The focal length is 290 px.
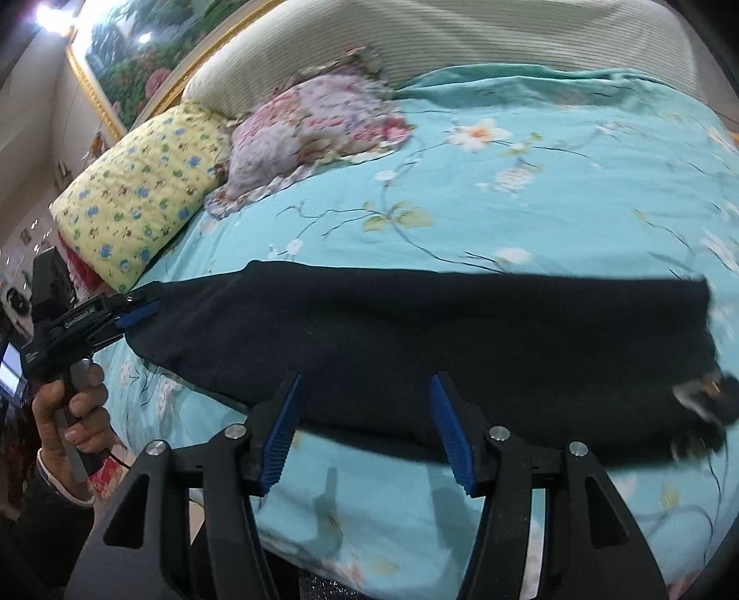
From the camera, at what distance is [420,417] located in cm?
15.3

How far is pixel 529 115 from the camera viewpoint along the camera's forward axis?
338 millimetres

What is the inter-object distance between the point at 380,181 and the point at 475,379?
0.31 metres

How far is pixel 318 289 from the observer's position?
243 millimetres

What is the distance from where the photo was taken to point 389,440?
155mm

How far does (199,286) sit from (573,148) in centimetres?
52.8

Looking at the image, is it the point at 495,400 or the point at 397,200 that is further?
the point at 397,200

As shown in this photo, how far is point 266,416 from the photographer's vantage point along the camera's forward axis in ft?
0.28

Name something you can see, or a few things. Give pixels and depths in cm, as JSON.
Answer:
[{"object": "pants", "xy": [439, 333], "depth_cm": 18.3}, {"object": "bed", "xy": [531, 208], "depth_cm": 22.6}]

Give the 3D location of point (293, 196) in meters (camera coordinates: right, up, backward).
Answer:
(-0.123, 0.181, -0.447)

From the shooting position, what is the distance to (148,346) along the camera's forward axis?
31.2cm

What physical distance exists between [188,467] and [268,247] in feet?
1.17

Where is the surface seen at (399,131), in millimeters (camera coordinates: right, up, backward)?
(59, 307, -437)

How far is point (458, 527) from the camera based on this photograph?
10.9 centimetres

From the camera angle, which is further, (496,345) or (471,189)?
(471,189)

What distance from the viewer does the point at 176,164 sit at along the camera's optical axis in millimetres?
513

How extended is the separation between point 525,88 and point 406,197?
35.8 cm

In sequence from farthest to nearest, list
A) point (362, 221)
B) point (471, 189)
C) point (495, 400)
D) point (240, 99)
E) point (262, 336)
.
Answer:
point (240, 99) > point (362, 221) > point (471, 189) > point (262, 336) > point (495, 400)
